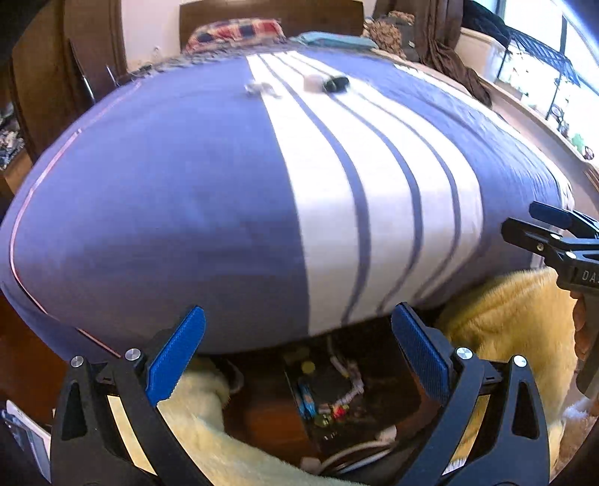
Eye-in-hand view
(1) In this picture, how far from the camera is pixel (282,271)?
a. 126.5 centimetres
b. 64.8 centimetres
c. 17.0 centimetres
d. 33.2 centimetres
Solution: c.
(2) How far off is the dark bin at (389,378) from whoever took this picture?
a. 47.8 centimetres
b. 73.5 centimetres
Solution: a.
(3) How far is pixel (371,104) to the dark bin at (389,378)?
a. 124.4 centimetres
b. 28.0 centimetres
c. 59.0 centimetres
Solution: c.
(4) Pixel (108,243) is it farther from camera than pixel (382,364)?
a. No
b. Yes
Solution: a.
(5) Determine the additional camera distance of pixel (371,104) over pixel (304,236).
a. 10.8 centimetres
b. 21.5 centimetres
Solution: a.
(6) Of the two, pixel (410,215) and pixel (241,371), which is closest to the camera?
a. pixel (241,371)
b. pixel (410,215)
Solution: b.
